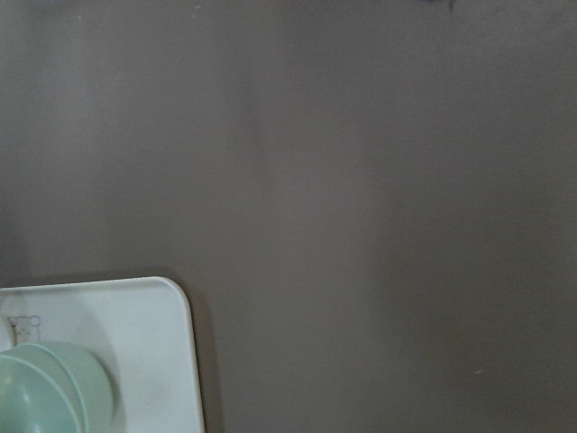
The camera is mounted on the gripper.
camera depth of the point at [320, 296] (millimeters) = 332
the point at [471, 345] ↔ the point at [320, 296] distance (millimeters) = 113
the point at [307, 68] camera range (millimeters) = 327
